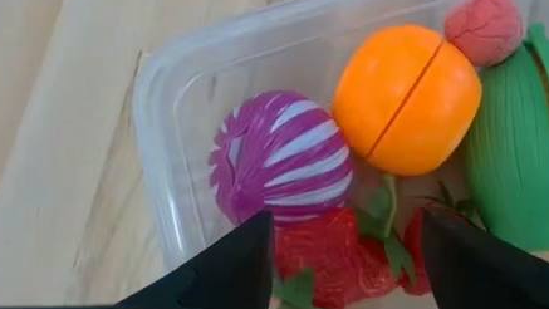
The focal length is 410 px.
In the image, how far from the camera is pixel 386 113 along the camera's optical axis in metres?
0.132

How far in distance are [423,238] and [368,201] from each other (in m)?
0.044

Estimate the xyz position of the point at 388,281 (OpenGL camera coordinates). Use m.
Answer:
(0.038, -0.042, -0.132)

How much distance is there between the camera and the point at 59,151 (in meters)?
0.192

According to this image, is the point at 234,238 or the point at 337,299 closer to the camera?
the point at 234,238

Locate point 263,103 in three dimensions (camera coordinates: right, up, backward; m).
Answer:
(-0.003, 0.017, -0.140)

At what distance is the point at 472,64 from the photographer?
14.4 centimetres

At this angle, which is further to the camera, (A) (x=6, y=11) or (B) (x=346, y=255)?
(A) (x=6, y=11)

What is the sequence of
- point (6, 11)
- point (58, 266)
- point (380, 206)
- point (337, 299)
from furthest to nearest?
point (6, 11) > point (58, 266) > point (380, 206) > point (337, 299)

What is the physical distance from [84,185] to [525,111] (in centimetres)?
18.0

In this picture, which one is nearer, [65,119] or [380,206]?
[380,206]

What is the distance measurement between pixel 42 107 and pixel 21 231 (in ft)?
0.186

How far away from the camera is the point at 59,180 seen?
0.621 feet

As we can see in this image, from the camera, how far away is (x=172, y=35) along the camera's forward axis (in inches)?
7.76

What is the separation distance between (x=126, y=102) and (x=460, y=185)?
150 mm

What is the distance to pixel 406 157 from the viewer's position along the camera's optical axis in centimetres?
13.6

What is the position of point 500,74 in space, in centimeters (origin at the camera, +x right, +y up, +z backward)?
(8.3, 2.9, -14.2)

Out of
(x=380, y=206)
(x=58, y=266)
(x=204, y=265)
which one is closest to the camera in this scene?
(x=204, y=265)

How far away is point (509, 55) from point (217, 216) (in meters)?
0.133

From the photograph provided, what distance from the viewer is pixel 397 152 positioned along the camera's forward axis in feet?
0.447

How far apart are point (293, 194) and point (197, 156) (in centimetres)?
7.0

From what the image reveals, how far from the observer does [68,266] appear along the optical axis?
0.182 metres

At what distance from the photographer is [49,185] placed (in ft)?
0.621
